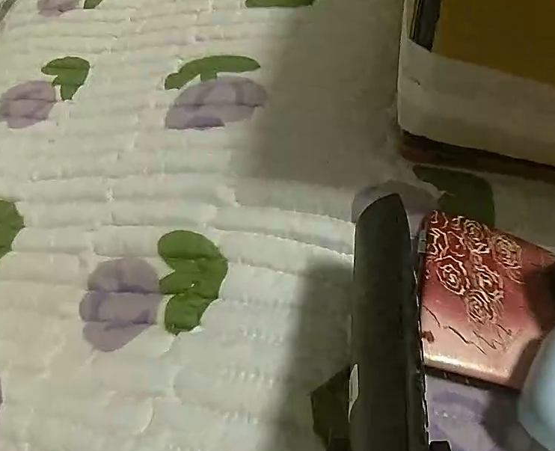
Input: Pixel 302,179 or pixel 190,437, which one's closer?
Output: Pixel 190,437
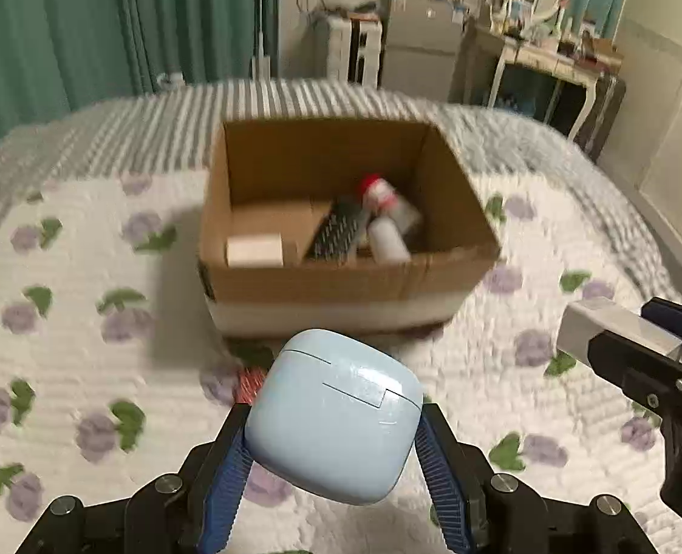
Input: Pixel 404,289 or pixel 416,94, which one's closer?
Output: Pixel 404,289
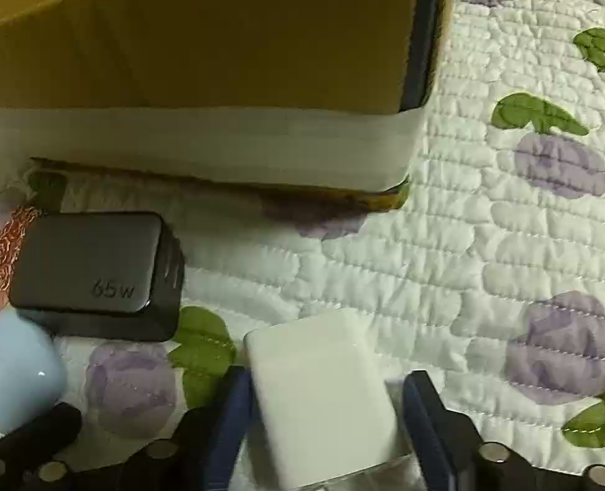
Input: Pixel 383,328 or pixel 111,92, which one's closer?
Output: Pixel 111,92
